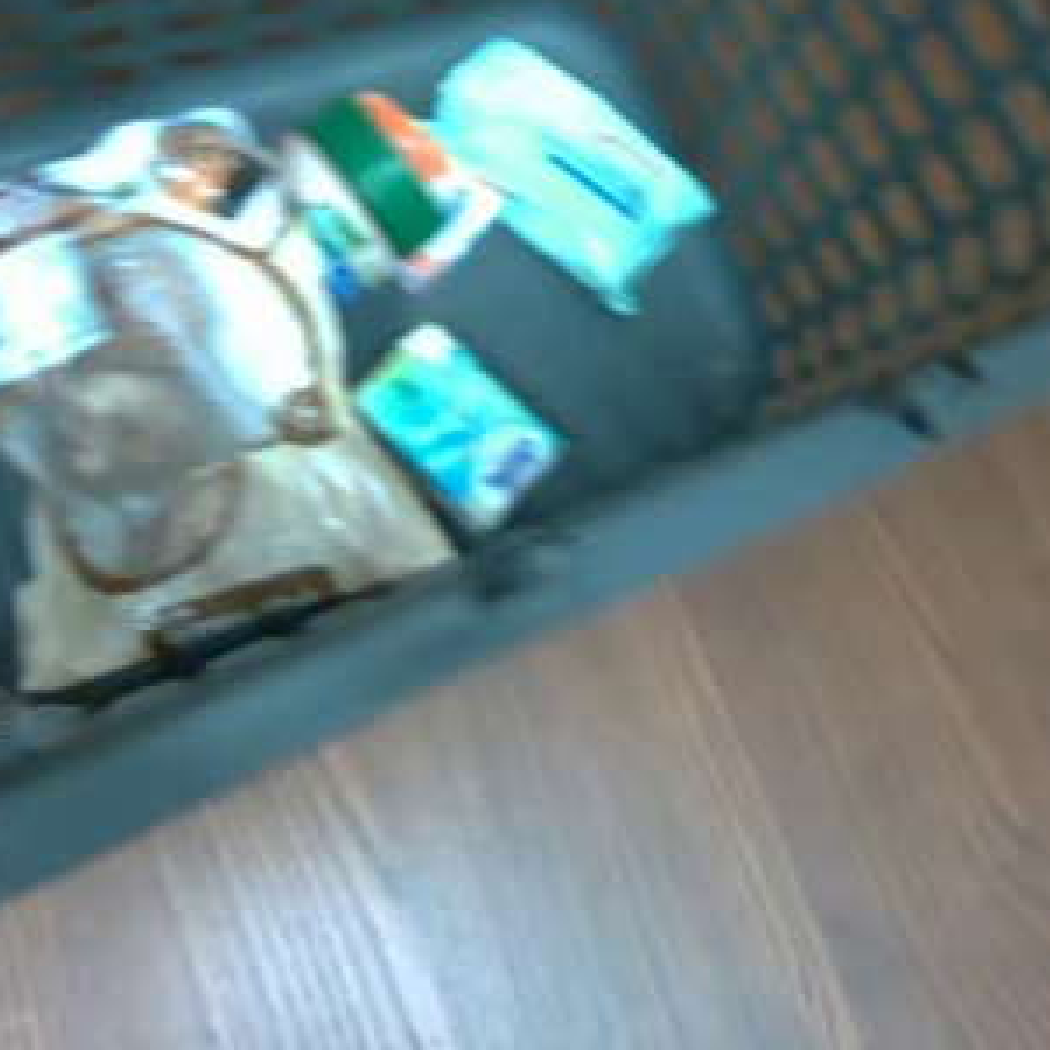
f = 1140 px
How far away does the teal packet at 537,134 sit from the point where this was shot? Measure in centimeters.
about 50.5 centimeters

How long is the teal packet at 537,134 please? Measure in centimeters.
about 12.4 centimeters

